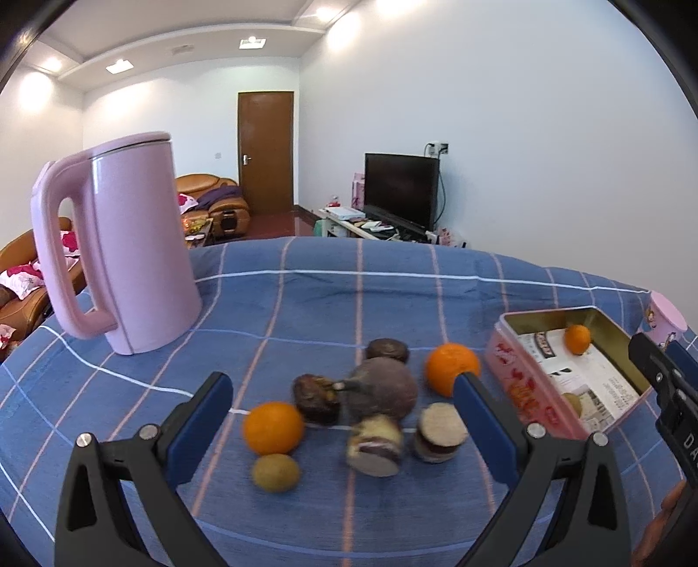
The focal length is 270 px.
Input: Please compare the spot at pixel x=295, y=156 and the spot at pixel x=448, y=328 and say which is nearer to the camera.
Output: The spot at pixel x=448, y=328
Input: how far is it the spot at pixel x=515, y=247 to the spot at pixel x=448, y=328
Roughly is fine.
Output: 46 in
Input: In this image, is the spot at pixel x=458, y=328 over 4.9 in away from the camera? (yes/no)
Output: Yes
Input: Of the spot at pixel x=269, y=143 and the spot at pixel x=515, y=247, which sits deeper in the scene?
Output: The spot at pixel x=269, y=143
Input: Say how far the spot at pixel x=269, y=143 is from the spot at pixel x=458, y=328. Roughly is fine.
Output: 168 in
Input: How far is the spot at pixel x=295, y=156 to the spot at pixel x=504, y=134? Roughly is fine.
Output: 139 in
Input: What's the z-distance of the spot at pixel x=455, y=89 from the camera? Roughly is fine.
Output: 44 in
